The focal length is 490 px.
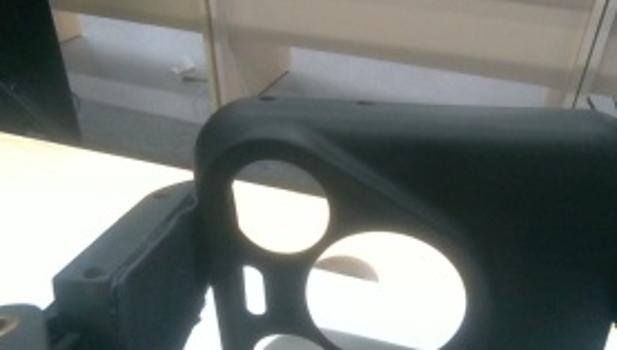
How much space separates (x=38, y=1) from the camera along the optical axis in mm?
1245

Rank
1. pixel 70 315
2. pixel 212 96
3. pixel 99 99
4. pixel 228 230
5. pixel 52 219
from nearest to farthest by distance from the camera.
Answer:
pixel 70 315
pixel 228 230
pixel 52 219
pixel 212 96
pixel 99 99

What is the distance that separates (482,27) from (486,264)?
4.701ft

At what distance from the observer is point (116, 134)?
1.788 m

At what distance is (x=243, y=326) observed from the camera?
0.095 m

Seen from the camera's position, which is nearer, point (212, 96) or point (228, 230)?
point (228, 230)

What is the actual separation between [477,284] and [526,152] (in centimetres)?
2.5

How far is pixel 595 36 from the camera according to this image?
1245 millimetres

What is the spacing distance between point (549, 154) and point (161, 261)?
64 mm

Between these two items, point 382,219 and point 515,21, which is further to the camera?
point 515,21

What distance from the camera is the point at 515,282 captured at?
0.082 meters

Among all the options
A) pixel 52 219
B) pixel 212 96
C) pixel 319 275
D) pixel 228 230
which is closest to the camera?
pixel 228 230

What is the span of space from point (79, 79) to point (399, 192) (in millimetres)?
2377

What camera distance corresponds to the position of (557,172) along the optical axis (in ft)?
0.247

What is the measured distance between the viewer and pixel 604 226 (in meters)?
0.077

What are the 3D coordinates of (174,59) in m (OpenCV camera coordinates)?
(-0.557, -0.490, 2.109)

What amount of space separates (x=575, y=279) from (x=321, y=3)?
149.4 cm

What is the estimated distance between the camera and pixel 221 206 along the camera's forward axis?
8.8 cm

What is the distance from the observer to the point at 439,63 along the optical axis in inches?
57.97

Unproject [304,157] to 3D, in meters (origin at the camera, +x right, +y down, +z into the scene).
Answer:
(0.000, -0.003, 0.081)

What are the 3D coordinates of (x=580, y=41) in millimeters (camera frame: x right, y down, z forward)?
(763, -375, 1283)

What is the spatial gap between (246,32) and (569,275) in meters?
1.633

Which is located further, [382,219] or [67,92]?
[67,92]
